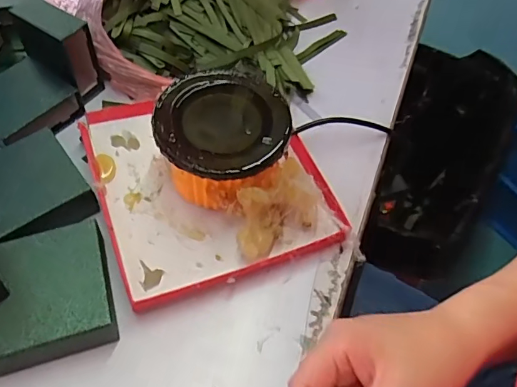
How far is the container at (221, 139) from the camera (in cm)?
41.0
